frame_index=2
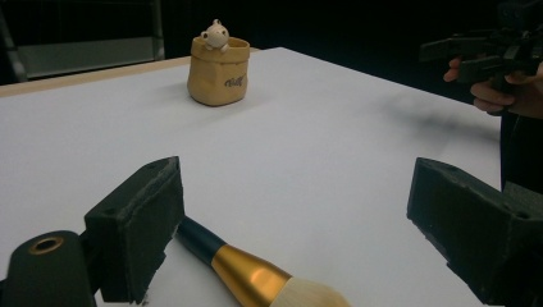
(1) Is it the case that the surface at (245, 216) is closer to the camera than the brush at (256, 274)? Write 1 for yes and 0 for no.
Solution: 0
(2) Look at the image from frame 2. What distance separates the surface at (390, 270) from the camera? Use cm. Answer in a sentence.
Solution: In camera coordinates, the surface at (390, 270) has a depth of 20.1 cm.
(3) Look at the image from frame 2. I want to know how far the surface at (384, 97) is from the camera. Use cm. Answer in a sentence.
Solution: Relative to the camera, the surface at (384, 97) sits at a depth of 50.7 cm.
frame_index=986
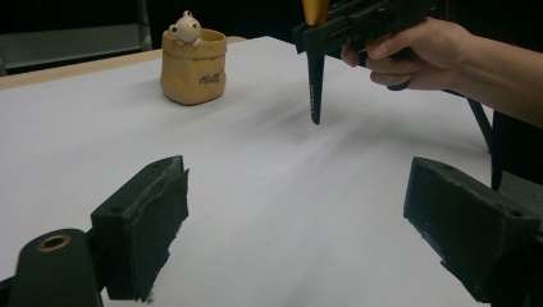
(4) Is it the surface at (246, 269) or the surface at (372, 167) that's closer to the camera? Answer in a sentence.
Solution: Measured from the camera, the closer of the surface at (246, 269) and the surface at (372, 167) is the surface at (246, 269).
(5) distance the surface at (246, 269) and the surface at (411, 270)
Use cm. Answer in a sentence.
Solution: distance from the surface at (246, 269) to the surface at (411, 270) is roughly 12.2 cm
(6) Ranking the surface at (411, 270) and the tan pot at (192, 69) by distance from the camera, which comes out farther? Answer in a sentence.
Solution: In this photo, of the surface at (411, 270) and the tan pot at (192, 69), the more distant one is the tan pot at (192, 69).
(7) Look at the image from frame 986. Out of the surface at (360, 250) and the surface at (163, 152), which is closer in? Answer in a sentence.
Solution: When the surface at (360, 250) and the surface at (163, 152) are compared by distance to the camera, the closer is the surface at (360, 250).
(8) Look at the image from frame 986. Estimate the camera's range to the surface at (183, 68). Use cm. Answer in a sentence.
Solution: Along the camera's viewing axis, the surface at (183, 68) is 32.6 cm out.
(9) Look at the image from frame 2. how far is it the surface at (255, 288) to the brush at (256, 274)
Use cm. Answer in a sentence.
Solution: The direct distance between the surface at (255, 288) and the brush at (256, 274) works out to 0.8 cm.
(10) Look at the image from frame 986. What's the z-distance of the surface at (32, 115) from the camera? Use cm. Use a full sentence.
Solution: The distance between the camera and the surface at (32, 115) comes out to 29.1 cm.
